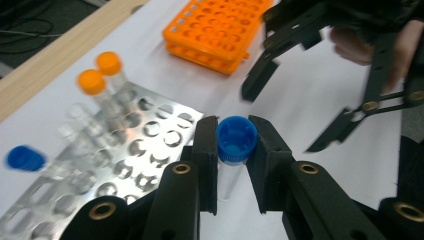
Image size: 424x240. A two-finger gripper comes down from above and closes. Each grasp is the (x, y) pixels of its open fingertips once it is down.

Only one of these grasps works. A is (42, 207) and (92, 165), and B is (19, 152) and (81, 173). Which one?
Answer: B

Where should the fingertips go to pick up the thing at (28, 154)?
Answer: [[24, 193], [62, 148]]

